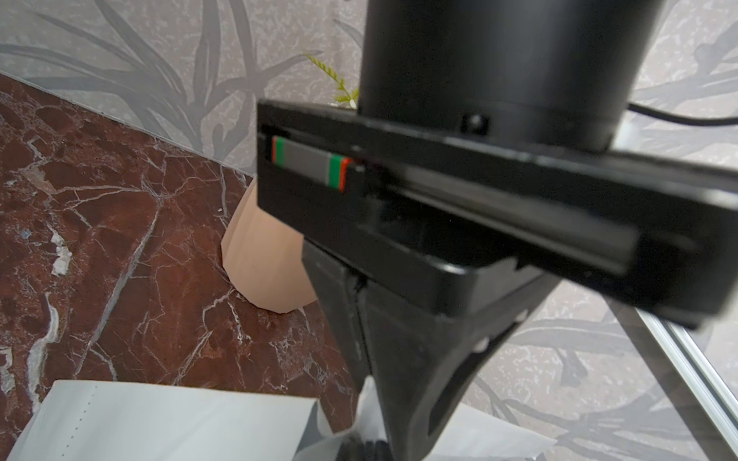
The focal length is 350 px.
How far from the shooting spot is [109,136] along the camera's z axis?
456 mm

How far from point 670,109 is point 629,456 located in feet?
1.389

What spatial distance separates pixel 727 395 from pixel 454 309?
485 millimetres

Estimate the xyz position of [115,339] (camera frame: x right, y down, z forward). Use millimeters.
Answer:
(-248, 100, 328)

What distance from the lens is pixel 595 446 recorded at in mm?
441

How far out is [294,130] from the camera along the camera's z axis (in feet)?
0.279

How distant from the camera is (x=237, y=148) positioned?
2.160ft

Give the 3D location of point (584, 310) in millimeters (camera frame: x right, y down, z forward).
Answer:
(303, 106, 487)

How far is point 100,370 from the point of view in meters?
0.306

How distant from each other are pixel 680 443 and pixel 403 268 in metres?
0.538

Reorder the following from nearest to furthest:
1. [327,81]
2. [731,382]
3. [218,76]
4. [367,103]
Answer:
[367,103], [731,382], [218,76], [327,81]

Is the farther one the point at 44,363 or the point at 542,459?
the point at 542,459

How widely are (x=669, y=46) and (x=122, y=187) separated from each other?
741mm

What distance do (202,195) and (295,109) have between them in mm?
493

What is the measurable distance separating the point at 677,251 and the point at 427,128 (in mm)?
39

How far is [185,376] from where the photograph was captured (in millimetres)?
356

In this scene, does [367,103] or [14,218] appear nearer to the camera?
[367,103]

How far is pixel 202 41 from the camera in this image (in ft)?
1.677

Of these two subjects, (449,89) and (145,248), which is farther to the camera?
(145,248)

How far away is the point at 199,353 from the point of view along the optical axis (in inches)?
14.99

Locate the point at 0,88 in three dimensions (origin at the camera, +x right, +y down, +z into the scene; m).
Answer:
(-0.409, -0.146, 0.388)

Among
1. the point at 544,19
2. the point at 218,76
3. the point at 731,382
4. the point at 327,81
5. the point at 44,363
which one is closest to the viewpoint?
the point at 544,19

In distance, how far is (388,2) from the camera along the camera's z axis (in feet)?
0.217
